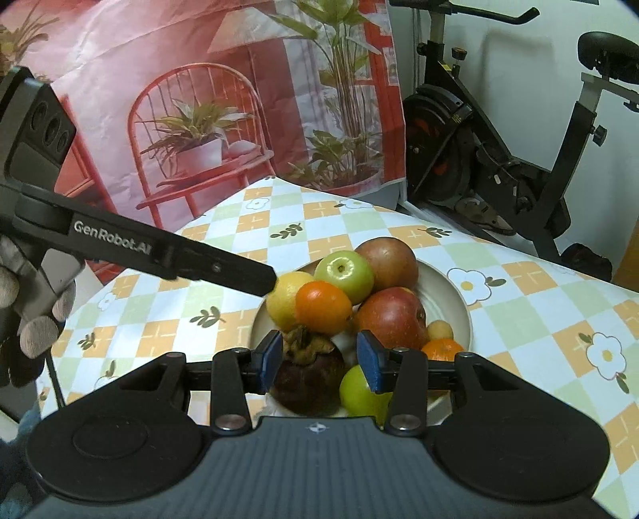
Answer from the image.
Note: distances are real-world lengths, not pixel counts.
The spot at pixel column 387, row 331 and the spot at pixel column 401, row 396 are 13.3 cm apart.
From where the picture was taken, the spot at pixel column 535, row 379 is about 18.7 cm away.
The actual distance between the spot at pixel column 500, row 272 and the spot at pixel column 535, row 379 is close to 13.6 cm.
The spot at pixel column 307, row 67 lies at roughly 76.0 cm from the camera.
The additional distance from the camera to the spot at pixel column 500, row 272, beyond the spot at pixel column 401, row 396, is 22.0 cm.
The camera is separated from the spot at pixel column 371, row 291 by 23.3 cm.
Measured point to point, the spot at pixel column 366, row 224 and the spot at pixel column 307, row 67 are 65.2 cm apart.
Checking the spot at pixel column 366, row 224 against the spot at pixel column 387, row 331, the farther from the camera turns out to be the spot at pixel column 366, row 224.
